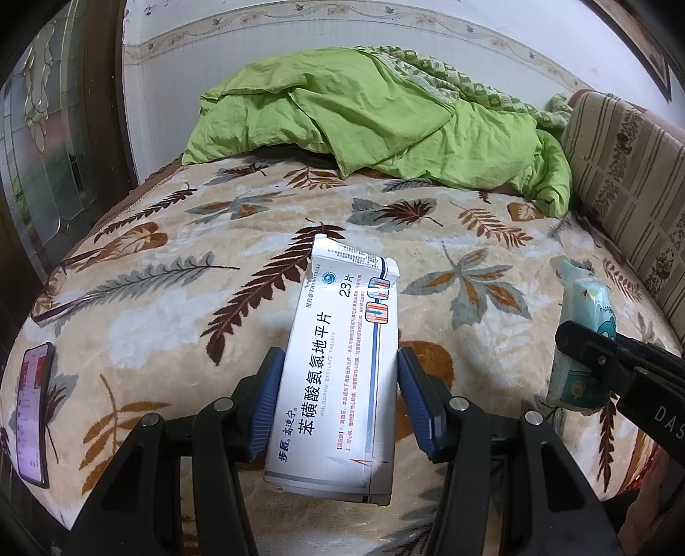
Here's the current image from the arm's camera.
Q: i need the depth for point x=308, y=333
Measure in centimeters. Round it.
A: 12 cm
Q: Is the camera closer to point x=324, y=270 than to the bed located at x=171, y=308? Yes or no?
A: yes
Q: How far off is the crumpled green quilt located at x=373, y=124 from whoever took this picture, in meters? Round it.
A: 0.46 m
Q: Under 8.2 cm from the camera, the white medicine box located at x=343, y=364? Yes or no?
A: no
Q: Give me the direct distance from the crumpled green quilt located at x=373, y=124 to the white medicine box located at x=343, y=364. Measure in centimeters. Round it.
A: 51 cm
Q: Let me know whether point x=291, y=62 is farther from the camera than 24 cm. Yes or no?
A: yes
